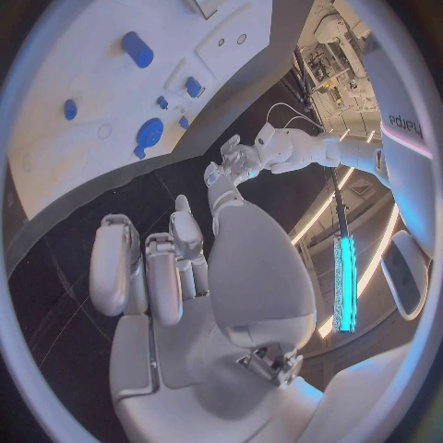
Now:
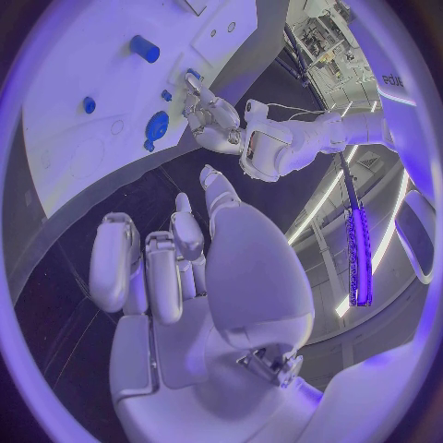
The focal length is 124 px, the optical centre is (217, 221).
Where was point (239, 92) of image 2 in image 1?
[240, 108]
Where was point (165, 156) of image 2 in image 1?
[157, 163]
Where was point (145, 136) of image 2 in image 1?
[135, 142]
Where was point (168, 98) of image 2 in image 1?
[164, 105]
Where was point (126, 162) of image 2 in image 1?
[114, 168]
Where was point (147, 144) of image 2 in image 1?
[137, 150]
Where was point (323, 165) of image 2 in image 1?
[316, 187]
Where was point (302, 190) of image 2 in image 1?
[293, 211]
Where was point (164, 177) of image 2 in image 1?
[156, 181]
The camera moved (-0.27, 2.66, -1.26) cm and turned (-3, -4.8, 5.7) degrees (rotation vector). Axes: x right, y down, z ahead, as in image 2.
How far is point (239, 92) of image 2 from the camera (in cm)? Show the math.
Match in image 1: (240, 108)
Lens distortion: too large to triangulate
Depth ≈ 47.5 cm
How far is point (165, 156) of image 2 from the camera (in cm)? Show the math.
Match in image 1: (157, 163)
Lens distortion: too large to triangulate
Depth ≈ 38.5 cm
